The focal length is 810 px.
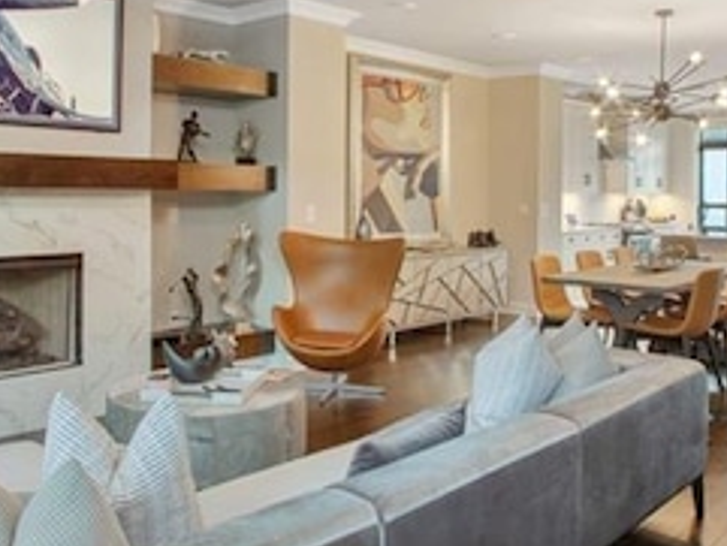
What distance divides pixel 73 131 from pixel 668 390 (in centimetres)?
341

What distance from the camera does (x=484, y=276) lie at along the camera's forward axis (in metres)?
7.93

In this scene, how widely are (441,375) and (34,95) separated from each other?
3287 mm

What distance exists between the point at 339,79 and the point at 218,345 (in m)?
3.02

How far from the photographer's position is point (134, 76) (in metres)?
4.80

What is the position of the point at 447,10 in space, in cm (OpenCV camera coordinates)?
(63, -197, 590)

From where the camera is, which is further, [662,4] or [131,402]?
[662,4]

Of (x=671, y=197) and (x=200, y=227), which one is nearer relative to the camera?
(x=200, y=227)

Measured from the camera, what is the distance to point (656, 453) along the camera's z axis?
9.45ft

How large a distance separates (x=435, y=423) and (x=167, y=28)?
4230 millimetres

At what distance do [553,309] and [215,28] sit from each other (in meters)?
3.31

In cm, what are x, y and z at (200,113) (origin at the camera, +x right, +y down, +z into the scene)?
(-122, -121, 597)

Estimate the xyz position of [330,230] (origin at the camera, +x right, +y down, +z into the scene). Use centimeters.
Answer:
(-26, -35, 627)

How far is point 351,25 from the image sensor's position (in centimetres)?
645

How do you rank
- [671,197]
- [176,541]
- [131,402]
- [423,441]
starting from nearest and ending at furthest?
[176,541], [423,441], [131,402], [671,197]

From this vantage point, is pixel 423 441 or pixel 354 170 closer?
pixel 423 441

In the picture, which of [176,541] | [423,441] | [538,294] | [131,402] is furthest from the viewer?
[538,294]

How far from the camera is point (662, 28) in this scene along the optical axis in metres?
6.40

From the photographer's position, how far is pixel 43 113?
174 inches

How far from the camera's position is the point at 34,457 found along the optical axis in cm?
290

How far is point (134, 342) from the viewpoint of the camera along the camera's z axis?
4946mm

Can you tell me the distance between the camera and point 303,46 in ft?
19.2

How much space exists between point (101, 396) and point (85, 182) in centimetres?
126
